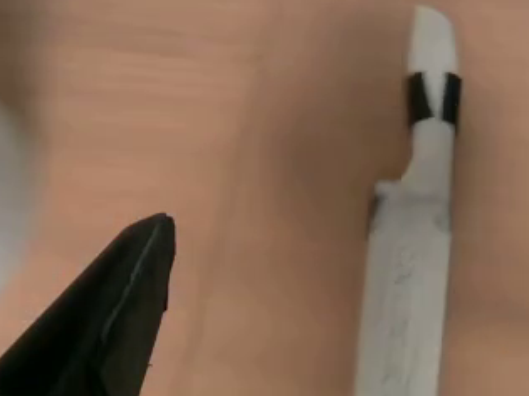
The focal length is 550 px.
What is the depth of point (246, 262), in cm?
31.0
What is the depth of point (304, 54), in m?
0.358
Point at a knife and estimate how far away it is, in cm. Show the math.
Position in the image: (407, 304)
Edge pixels: (369, 252), (449, 259)
Span in pixels = √((449 − 369)² + (259 − 252)²) = 80 px
Real span ≈ 4.4 cm
Distance = focal length × real span / span in pixels = 550 × 4.4 / 80 = 30.2 cm
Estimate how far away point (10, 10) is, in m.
0.380
